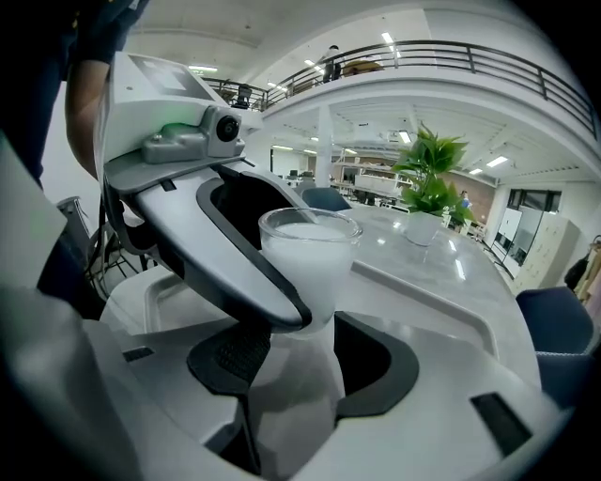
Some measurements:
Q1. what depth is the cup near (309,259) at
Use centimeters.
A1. I'd say 6.8 cm.

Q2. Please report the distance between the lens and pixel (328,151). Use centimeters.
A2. It's 262.0 cm away.

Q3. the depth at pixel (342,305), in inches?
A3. About 6.1 in from the camera.

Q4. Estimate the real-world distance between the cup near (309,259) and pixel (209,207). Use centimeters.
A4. approx 6.9 cm

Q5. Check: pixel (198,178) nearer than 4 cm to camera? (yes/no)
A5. no

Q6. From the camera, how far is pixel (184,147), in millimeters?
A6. About 75 mm.

